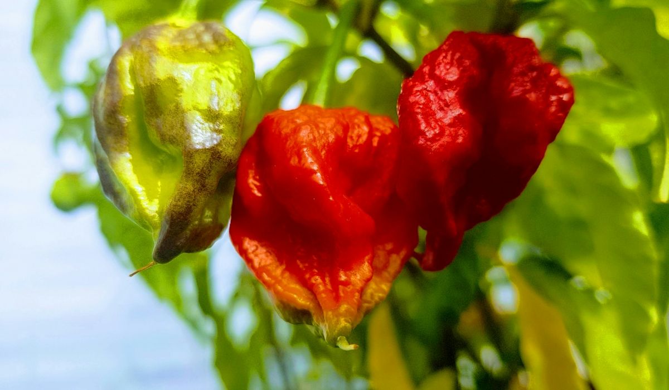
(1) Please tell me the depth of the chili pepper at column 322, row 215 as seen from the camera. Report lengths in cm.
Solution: Maybe 20.3 centimeters.
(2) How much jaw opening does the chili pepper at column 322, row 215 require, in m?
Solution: Just about 0.037 meters.
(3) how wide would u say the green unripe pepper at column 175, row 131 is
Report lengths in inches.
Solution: Somewhere near 1.3 inches.
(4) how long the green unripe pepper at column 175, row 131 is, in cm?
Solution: It's 5.1 centimeters long.
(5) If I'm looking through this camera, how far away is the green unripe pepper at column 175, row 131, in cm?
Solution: Looks like 20.2 centimeters.
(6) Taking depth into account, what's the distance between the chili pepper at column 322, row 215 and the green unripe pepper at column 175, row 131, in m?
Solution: About 0.035 meters.
